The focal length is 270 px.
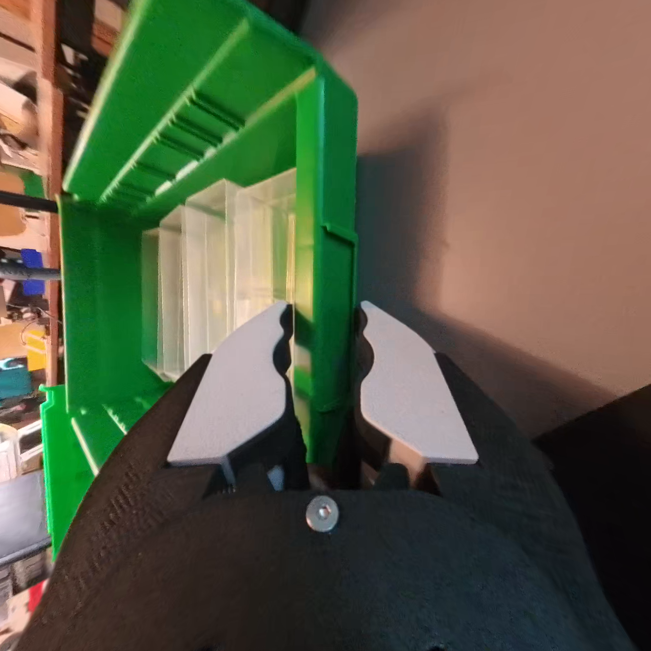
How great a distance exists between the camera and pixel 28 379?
134.52 inches

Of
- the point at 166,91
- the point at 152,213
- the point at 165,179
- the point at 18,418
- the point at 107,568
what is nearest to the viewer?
the point at 107,568

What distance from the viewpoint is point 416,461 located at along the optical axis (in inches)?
2.46

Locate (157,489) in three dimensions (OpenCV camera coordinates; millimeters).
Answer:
(-35, 34, 57)

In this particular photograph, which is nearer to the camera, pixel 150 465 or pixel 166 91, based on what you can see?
pixel 150 465

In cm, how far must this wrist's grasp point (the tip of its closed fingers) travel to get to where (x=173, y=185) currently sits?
15.6

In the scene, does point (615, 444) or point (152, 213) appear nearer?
point (615, 444)

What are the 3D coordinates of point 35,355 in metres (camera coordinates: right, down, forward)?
(-2.357, 0.244, 2.219)

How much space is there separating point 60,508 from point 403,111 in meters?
0.62

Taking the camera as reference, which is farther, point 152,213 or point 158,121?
point 152,213

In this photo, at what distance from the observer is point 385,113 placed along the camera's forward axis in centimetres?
14.4

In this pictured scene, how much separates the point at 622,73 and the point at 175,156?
209 mm

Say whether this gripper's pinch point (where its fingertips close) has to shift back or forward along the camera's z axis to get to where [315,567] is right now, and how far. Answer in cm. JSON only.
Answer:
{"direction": "back", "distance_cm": 10.1}

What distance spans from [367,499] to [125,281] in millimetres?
338

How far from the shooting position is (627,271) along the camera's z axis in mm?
89

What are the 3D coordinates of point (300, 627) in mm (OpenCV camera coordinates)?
(-3, 42, 38)

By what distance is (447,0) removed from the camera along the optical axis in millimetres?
122

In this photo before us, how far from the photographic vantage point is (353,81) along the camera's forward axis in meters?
0.16

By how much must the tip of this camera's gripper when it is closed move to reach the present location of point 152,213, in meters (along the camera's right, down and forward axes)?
(-0.160, -0.095, 0.110)

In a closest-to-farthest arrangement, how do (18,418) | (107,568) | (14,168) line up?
1. (107,568)
2. (14,168)
3. (18,418)

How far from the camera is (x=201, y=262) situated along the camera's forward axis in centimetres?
21.6

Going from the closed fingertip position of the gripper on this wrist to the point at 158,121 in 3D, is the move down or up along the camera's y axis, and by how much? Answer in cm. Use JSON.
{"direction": "up", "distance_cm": 9.9}

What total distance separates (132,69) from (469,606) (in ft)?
0.66

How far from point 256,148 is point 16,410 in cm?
521.0

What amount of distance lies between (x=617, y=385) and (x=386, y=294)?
93 millimetres

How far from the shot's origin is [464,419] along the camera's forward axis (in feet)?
0.23

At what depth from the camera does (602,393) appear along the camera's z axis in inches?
3.67
